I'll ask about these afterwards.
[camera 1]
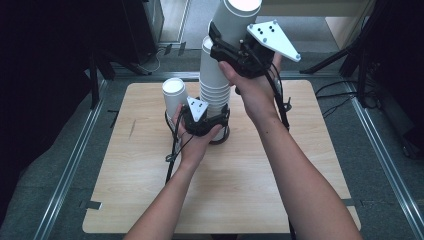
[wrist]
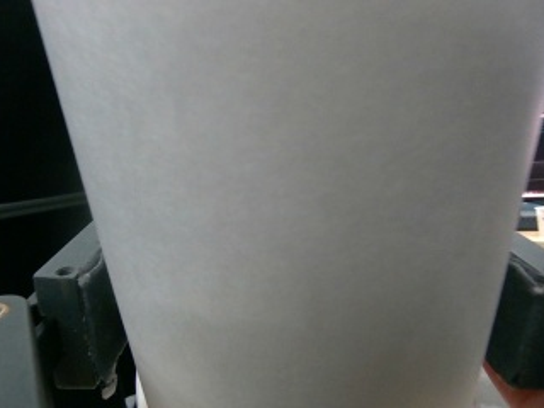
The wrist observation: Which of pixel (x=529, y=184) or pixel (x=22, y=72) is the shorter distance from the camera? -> pixel (x=22, y=72)
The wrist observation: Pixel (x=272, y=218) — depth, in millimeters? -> 45
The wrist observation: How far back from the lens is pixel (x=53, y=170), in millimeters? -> 1118
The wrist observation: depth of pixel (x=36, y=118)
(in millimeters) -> 1079
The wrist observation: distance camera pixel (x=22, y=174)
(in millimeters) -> 1027
